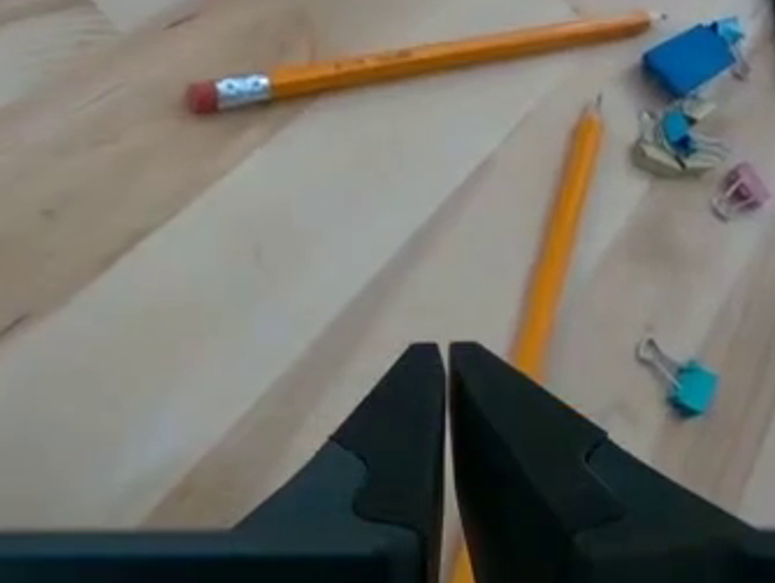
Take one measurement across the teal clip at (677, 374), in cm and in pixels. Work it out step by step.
True size ~ 2.6 cm
Endpoints: (643, 340), (709, 405)
Size in pixels = sqrt((709 - 643)**2 + (405 - 340)**2) = 93 px
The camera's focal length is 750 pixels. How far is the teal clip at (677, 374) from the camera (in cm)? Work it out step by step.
Distance from the camera = focal length * true size / size in pixels = 750 * 2.6 / 93 = 21.0 cm
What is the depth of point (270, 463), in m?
0.17
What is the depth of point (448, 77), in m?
0.23
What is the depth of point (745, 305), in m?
0.25
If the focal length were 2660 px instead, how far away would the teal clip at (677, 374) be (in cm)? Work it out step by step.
Distance from the camera = focal length * true size / size in pixels = 2660 * 2.6 / 93 = 74.4 cm
